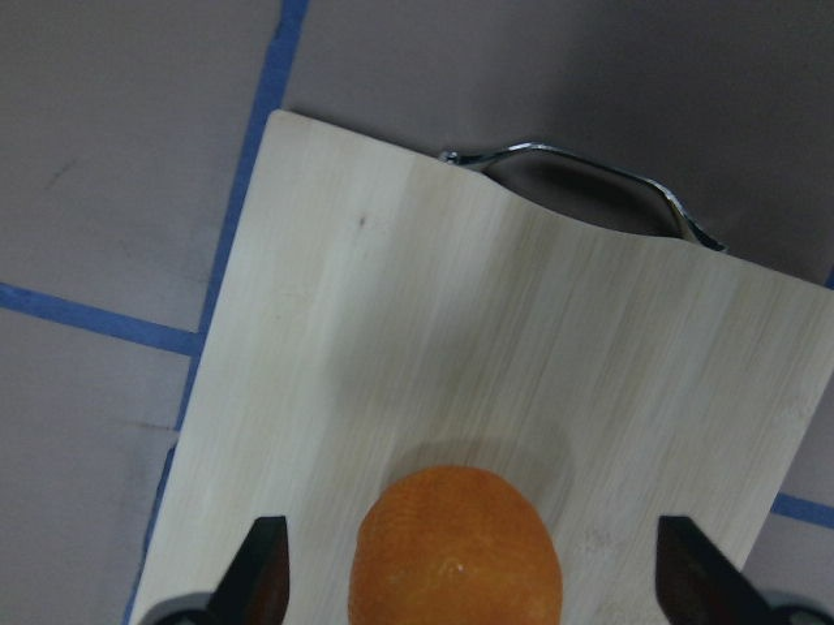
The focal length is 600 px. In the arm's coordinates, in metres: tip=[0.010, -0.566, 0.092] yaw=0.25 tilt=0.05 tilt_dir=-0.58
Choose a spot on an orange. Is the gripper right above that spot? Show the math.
Orange: pixel (456, 548)
Spot straight below the gripper: (446, 429)
Offset right in the image ~ -0.001 m
Offset up in the image ~ -0.016 m
Image right, in the arm's axes = (cos(yaw), sin(yaw)) = (cos(0.25), sin(0.25)) = (0.969, 0.247)
Image up, in the arm's axes = (-sin(yaw), cos(yaw)) = (-0.247, 0.969)
Move = offset right * image right + offset up * image up = -0.001 * (0.969, 0.247) + (-0.016) * (-0.247, 0.969) = (0.003, -0.016) m
Goal = tip + move = (0.010, -0.566) + (0.003, -0.016) = (0.013, -0.582) m
Length of the move = sqrt(0.003**2 + (-0.016)**2) = 0.016 m
Lined up (within 0.02 m)? 0.016 < 0.02, so yes
